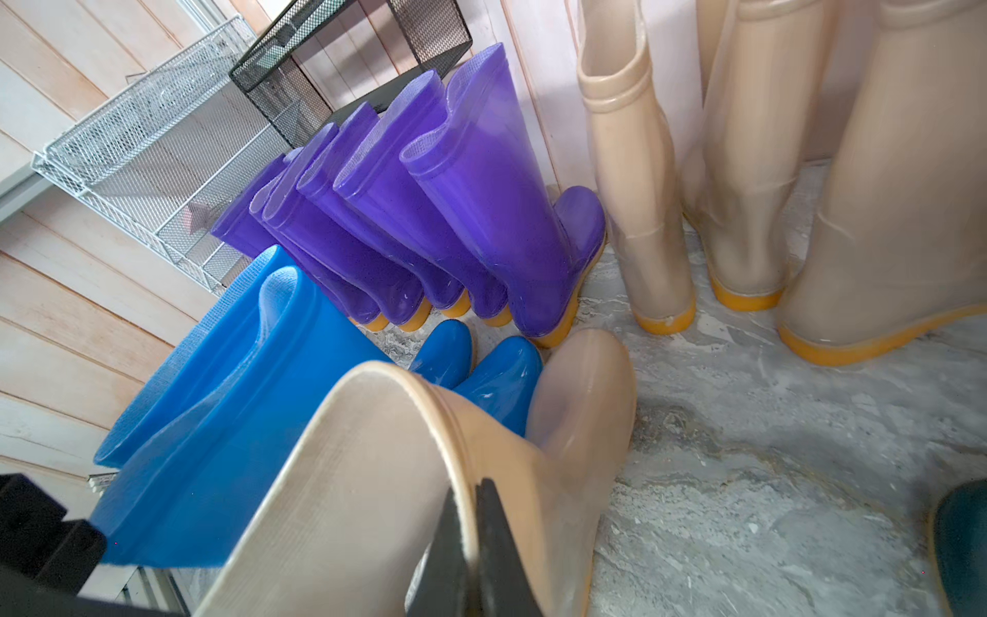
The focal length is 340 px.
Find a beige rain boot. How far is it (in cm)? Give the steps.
Location: (628, 127)
Edge pixels: (596, 172), (674, 158)
Span in pixels = sqrt((674 - 596)**2 + (172 - 158)**2) = 79 px
Real span ~ 4.9 cm
Distance from the camera = focal length * real span / span in pixels = 340 * 4.9 / 79 = 21.1 cm
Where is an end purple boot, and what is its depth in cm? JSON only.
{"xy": [471, 161], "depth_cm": 25.4}
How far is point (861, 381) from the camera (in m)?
0.264
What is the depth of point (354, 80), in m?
0.613
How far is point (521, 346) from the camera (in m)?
0.386
